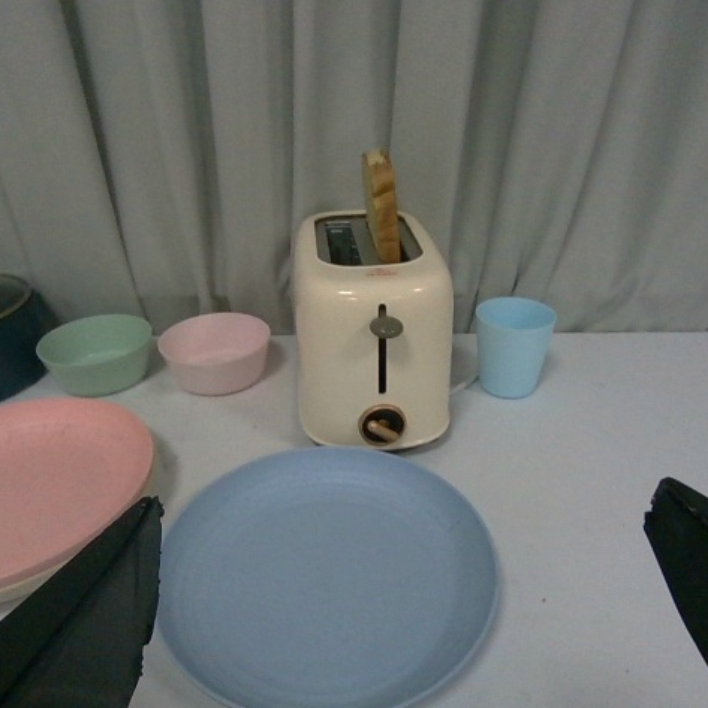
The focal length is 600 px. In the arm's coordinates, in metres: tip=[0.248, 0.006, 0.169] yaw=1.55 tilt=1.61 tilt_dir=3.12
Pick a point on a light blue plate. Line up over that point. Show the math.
Light blue plate: at (330, 583)
Where the gripper would land: below the picture
Gap right in the picture: about -0.018 m
Gap up in the picture: about 0.211 m
Picture right, in the arm's axes = (cos(yaw), sin(yaw)) = (cos(1.55), sin(1.55)) = (0.021, 1.000)
Picture up, in the arm's axes = (-sin(yaw), cos(yaw)) = (-1.000, 0.021)
Move = gap right * picture right + gap up * picture up = -0.018 * (0.021, 1.000) + 0.211 * (-1.000, 0.021) = (-0.211, -0.014) m
Goal = tip + move = (0.248, 0.006) + (-0.211, -0.014) = (0.037, -0.008) m
Length of the move = sqrt((-0.211)^2 + (-0.014)^2) = 0.211 m
Lined up already (within 0.02 m)? 0.211 >= 0.02, so no
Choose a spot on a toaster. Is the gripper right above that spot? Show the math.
Toaster: at (373, 321)
Where the gripper would land: below the picture
Gap right in the picture: about 0.018 m
Gap up in the picture: about 0.335 m
Picture right, in the arm's axes = (cos(yaw), sin(yaw)) = (cos(1.55), sin(1.55)) = (0.021, 1.000)
Picture up, in the arm's axes = (-sin(yaw), cos(yaw)) = (-1.000, 0.021)
Move = gap right * picture right + gap up * picture up = 0.018 * (0.021, 1.000) + 0.335 * (-1.000, 0.021) = (-0.335, 0.025) m
Goal = tip + move = (0.248, 0.006) + (-0.335, 0.025) = (-0.087, 0.031) m
Length of the move = sqrt((-0.335)^2 + 0.025^2) = 0.336 m
Lined up (within 0.02 m)? 0.336 >= 0.02, so no
